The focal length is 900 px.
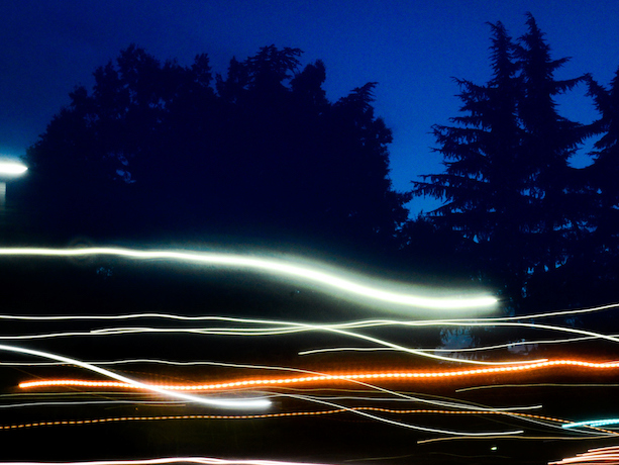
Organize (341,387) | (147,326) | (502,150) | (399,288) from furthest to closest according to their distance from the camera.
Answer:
1. (502,150)
2. (399,288)
3. (147,326)
4. (341,387)

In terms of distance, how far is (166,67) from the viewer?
30975 millimetres

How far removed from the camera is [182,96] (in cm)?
2875

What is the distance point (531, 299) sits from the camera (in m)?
25.5

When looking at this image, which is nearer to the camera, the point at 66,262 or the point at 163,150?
the point at 66,262

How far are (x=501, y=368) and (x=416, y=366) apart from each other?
28.0ft

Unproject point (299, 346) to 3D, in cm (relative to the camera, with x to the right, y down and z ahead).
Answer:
(-20, 229, 1823)

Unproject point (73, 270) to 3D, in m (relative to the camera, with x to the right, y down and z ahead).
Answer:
(-4.92, 0.79, 18.94)

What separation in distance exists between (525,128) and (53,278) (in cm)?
1591

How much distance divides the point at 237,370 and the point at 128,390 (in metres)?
7.12

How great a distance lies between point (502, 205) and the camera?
1070 inches

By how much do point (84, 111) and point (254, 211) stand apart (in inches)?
364

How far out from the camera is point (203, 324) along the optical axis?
65.0ft

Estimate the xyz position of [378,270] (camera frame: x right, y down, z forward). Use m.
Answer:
(1.80, 0.99, 23.58)

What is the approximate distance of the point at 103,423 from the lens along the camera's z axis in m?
16.1

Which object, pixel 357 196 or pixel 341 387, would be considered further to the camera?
pixel 357 196

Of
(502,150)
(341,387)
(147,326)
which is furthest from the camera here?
(502,150)

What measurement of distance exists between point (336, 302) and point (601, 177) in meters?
11.0

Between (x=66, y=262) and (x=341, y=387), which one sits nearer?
(x=341, y=387)

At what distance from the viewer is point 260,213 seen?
79.4 feet

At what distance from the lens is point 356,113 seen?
2741cm

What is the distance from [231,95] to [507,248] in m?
9.54

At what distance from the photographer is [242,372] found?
17.0 m
